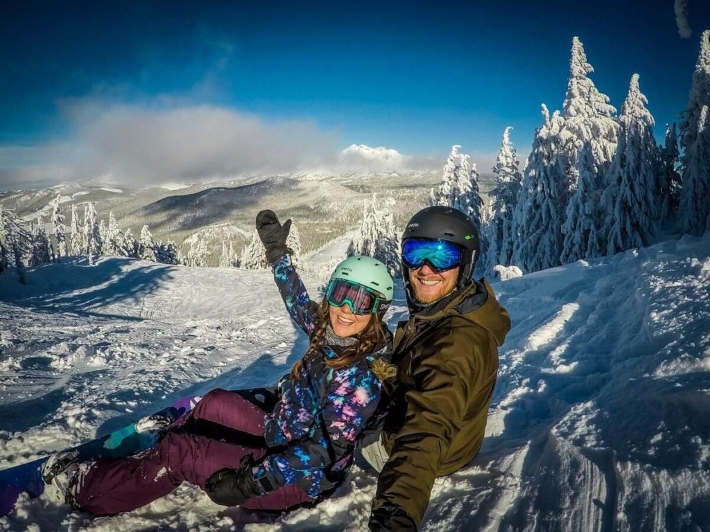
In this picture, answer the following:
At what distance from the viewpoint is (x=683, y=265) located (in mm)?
6410

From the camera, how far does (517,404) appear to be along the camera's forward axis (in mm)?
4684

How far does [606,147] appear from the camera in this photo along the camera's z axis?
24.1m

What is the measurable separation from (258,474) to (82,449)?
187cm

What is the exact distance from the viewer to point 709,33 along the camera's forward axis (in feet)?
70.8

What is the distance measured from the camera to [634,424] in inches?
113

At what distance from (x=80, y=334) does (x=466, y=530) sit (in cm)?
1405

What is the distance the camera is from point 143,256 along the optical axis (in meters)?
59.5

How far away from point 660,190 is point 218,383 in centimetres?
2928

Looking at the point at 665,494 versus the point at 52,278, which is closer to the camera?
the point at 665,494

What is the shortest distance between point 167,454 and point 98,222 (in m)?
75.2

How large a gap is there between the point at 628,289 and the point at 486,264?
26167 millimetres

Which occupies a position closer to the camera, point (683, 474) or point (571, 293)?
point (683, 474)

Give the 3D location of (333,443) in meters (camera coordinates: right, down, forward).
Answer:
(-0.17, 1.41, 2.90)

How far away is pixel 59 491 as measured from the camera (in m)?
3.01

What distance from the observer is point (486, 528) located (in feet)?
8.46

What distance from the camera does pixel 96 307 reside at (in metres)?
21.6

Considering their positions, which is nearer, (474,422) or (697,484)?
(697,484)

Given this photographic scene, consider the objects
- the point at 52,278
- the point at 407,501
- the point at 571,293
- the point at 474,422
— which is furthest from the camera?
the point at 52,278

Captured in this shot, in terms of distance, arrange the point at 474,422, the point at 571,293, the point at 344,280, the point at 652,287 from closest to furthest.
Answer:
1. the point at 474,422
2. the point at 344,280
3. the point at 652,287
4. the point at 571,293

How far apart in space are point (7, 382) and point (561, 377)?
10.8 metres

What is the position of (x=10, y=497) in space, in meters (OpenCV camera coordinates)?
(-2.76, 1.85, 2.94)

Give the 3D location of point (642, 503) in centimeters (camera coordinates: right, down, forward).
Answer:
(175, 145, 224)
